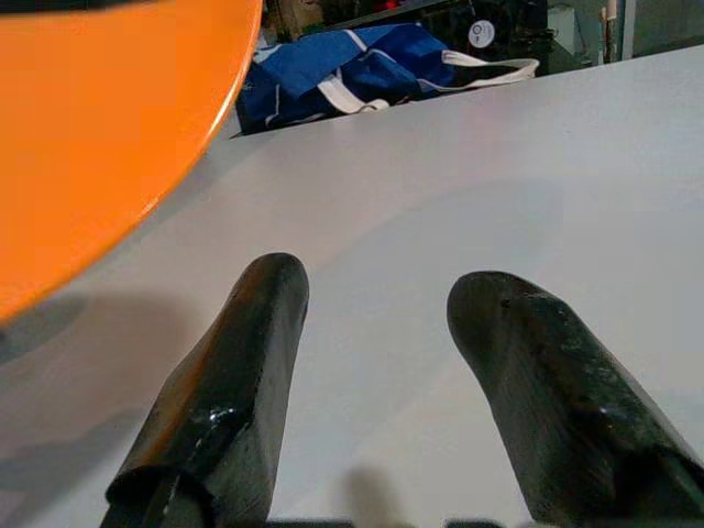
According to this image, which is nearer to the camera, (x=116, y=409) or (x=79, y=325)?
(x=116, y=409)

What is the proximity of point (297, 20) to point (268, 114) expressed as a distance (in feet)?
1.299

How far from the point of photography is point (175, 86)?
0.476ft

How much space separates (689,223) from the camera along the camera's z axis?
0.730 feet

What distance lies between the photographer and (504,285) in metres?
0.086

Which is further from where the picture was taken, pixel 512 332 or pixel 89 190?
pixel 89 190

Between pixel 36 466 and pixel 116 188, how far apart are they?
140 millimetres

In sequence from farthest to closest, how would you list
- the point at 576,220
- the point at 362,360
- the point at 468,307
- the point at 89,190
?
the point at 576,220 → the point at 362,360 → the point at 89,190 → the point at 468,307

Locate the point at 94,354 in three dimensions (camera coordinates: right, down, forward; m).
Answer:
(-0.150, 0.056, 0.259)

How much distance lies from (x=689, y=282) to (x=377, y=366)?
13.5cm

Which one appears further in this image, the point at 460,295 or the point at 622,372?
the point at 460,295

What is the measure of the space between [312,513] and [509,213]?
0.693ft

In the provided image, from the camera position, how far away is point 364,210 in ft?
1.133

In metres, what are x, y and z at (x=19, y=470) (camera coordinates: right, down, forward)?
(-0.140, 0.090, 0.189)

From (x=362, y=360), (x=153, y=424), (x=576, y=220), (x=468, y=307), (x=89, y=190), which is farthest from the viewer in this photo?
(x=576, y=220)

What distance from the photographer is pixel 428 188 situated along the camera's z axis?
0.353 meters

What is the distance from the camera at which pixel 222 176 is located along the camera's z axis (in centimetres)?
55.6

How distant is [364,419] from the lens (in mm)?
166

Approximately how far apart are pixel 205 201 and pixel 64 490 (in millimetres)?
343

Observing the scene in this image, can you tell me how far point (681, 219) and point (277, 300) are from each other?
23.5cm

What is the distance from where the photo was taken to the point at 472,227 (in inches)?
10.98

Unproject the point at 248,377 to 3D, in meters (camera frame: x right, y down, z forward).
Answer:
(-0.015, 0.017, 0.063)

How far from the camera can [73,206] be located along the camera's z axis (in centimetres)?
12.4
